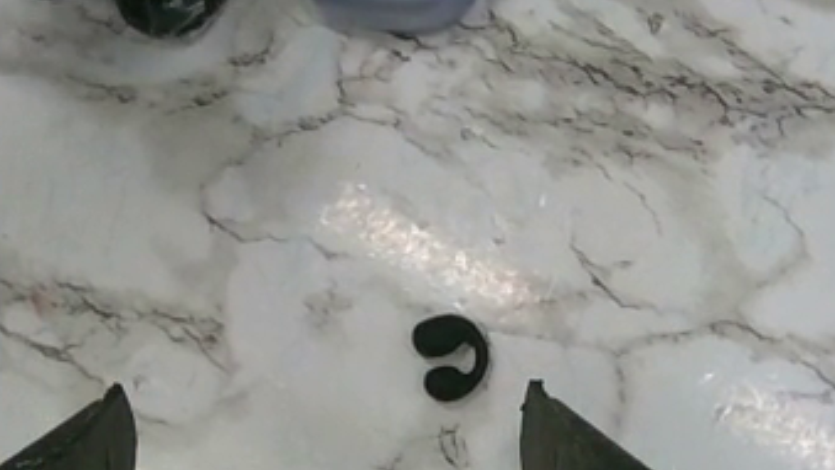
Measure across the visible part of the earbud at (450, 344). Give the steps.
Physical span: about 2.7 cm
Edges: (443, 315), (465, 398)
Span in the image = sqrt((465 - 443)^2 + (398 - 315)^2) = 86 px
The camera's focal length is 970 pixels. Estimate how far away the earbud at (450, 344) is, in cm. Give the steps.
Depth = focal length * physical span / span in the image = 970 * 2.7 / 86 = 30.5 cm
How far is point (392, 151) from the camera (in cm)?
32.5
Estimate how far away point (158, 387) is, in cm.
32.8
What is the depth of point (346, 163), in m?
0.327
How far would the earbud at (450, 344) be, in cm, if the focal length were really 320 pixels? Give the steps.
Depth = focal length * physical span / span in the image = 320 * 2.7 / 86 = 10.0 cm
